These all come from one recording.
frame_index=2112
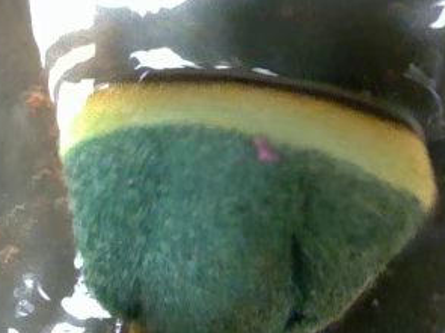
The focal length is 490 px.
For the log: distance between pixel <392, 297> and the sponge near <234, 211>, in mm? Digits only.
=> 39
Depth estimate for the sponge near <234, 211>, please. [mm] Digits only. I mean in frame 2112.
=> 83
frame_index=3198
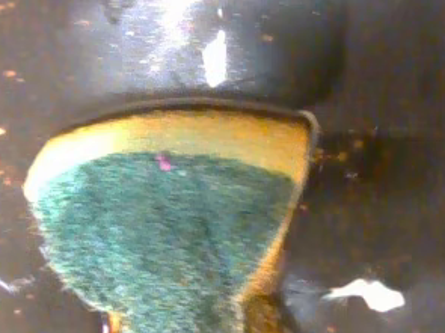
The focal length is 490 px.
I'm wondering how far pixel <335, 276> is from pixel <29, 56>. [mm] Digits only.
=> 88
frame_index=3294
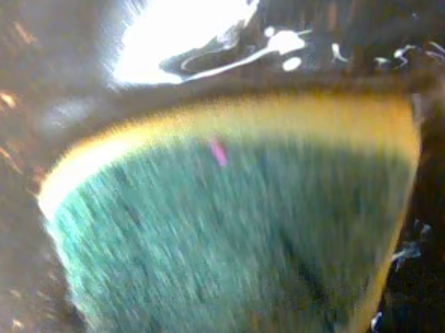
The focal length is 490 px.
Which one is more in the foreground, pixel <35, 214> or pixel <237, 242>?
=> pixel <237, 242>
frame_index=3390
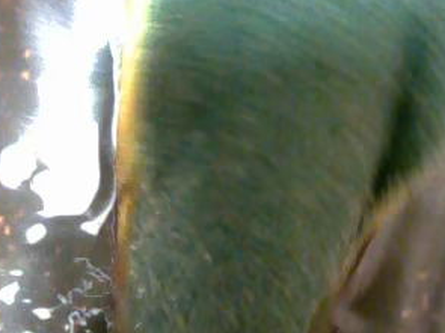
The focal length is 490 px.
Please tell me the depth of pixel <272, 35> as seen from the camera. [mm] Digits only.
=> 84
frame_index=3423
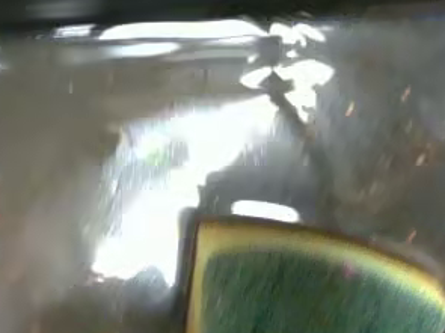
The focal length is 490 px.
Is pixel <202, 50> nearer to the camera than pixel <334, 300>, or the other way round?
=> pixel <334, 300>
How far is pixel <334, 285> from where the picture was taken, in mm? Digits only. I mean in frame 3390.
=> 89
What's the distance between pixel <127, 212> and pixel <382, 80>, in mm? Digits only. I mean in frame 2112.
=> 51
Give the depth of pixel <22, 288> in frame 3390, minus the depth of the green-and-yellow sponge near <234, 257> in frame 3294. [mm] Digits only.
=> 22
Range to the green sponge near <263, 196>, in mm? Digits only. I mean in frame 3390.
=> 85
